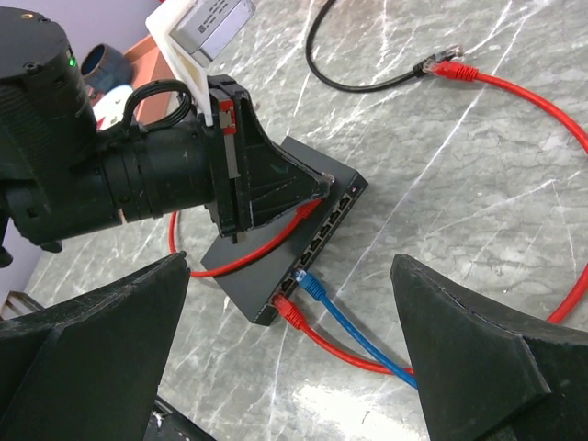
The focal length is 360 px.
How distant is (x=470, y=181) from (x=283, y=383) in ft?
0.726

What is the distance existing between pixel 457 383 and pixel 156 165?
18.9 centimetres

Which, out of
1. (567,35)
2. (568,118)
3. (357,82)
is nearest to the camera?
(568,118)

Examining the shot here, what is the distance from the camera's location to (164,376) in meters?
0.378

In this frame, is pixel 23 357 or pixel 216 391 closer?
pixel 23 357

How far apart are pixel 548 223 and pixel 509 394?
213 millimetres

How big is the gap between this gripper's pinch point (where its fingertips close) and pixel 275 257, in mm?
174

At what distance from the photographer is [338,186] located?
311 millimetres

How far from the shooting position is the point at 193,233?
0.437m

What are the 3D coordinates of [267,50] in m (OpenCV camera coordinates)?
(-0.045, -0.231, 0.492)

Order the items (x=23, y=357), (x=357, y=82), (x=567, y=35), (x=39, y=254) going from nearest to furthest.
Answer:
(x=23, y=357) → (x=567, y=35) → (x=357, y=82) → (x=39, y=254)

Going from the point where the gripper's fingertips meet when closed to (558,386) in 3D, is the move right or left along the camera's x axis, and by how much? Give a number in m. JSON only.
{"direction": "right", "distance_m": 0.044}

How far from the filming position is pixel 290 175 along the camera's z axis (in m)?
0.276

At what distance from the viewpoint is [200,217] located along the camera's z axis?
44.0 cm

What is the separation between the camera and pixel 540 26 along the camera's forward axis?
11.36 inches

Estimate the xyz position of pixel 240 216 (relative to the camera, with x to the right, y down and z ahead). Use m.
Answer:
(-0.041, -0.002, 0.246)

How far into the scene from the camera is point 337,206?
310 millimetres

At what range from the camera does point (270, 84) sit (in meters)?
0.460

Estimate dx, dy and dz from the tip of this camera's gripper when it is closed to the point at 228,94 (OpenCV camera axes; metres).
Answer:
(-0.037, -0.090, 0.059)

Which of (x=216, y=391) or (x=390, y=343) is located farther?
(x=216, y=391)

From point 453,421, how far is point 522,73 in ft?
0.949

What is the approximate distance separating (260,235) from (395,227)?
124 mm

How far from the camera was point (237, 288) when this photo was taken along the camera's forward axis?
0.334m

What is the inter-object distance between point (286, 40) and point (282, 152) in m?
0.286

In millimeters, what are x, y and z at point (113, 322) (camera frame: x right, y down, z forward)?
(-48, 27, 92)

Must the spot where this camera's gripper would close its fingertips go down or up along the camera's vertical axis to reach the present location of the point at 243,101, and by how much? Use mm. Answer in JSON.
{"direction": "up", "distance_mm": 88}
